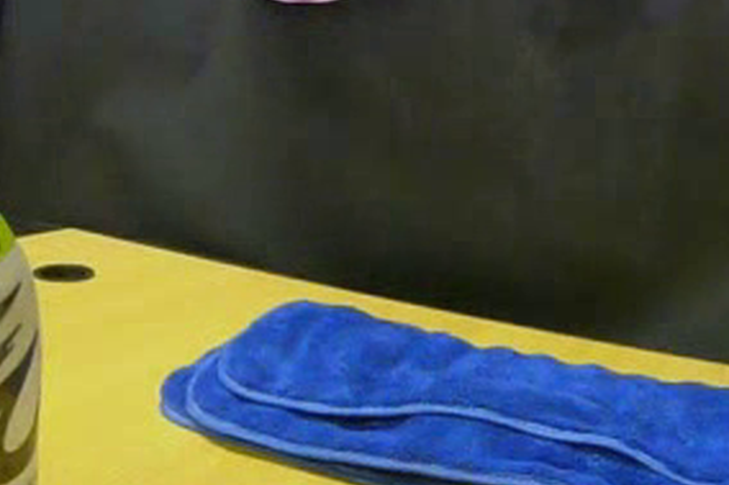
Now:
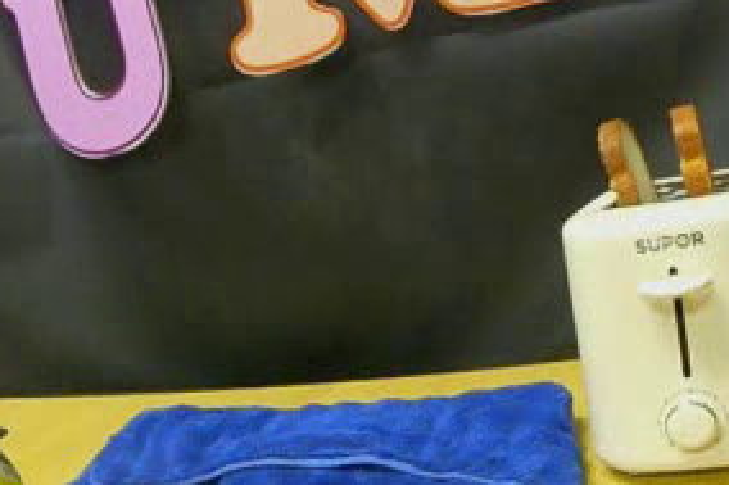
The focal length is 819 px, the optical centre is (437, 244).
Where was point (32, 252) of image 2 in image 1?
[174, 80]
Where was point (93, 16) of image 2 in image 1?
out of view
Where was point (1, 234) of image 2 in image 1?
[143, 59]
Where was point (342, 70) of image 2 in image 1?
out of view
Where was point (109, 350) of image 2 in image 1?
[227, 209]
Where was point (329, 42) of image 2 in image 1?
out of view
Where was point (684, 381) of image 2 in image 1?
out of view
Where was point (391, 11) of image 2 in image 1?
out of view
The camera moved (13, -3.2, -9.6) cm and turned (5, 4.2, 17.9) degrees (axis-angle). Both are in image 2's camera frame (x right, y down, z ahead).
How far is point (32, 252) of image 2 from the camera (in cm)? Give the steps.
Same point in image 1: (174, 80)
Lens distortion: too large to triangulate
Estimated depth ≈ 109.2 cm
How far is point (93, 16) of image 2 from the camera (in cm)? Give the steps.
Same point in image 1: out of view, so can't triangulate
Estimated depth ≈ 100.3 cm
